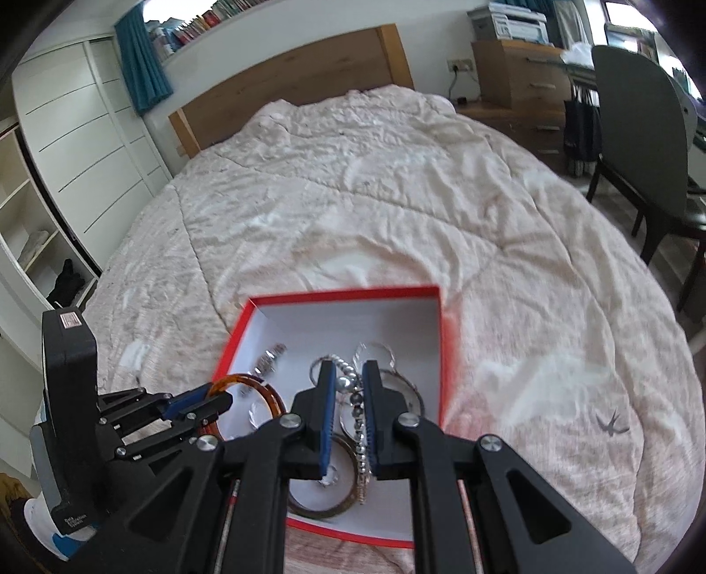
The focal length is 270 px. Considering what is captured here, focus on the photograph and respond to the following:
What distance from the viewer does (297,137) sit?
0.908 meters

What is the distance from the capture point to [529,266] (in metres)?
0.238

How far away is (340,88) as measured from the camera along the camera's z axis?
1246 mm

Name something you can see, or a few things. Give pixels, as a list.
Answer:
- silver beaded chain (353, 399)

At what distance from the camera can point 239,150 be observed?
1.043 m

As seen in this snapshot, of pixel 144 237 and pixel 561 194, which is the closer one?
pixel 561 194

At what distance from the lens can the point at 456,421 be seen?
174 millimetres

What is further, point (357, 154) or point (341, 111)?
point (341, 111)

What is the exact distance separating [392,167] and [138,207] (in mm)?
1676

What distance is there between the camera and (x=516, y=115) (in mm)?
1009

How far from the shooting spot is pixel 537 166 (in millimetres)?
347

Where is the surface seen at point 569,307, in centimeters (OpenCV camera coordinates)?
(20.8, 0.9, 19.3)

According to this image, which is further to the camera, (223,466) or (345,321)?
(345,321)

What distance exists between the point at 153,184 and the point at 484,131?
1989 mm

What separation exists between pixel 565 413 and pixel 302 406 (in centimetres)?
19.2

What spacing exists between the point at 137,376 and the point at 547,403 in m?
0.497

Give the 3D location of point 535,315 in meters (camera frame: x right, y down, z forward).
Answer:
(0.168, 0.017, 0.204)

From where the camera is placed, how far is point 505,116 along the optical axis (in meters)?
1.029
